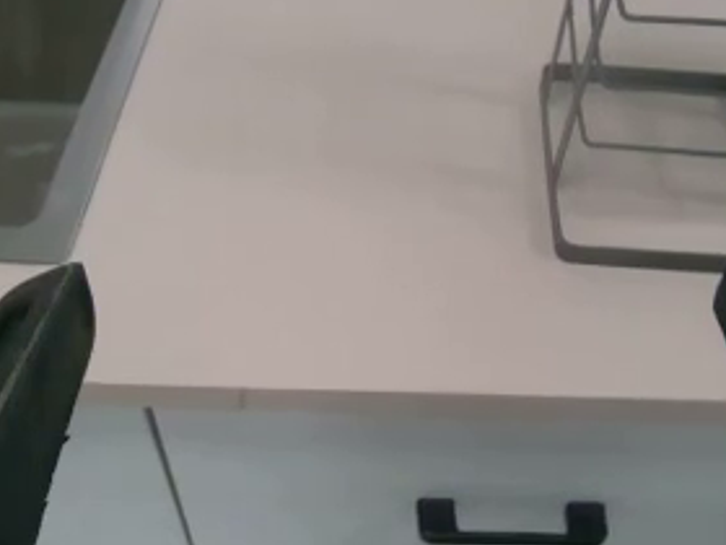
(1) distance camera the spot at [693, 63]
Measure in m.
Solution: 0.534 meters
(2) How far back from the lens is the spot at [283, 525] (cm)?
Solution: 46.6 centimeters
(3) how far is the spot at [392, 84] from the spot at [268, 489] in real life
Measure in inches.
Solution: 9.4 inches
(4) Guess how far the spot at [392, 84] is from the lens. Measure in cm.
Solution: 49.6 centimeters
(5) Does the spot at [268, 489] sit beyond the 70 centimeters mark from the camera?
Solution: no
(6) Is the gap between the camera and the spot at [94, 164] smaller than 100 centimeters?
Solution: yes
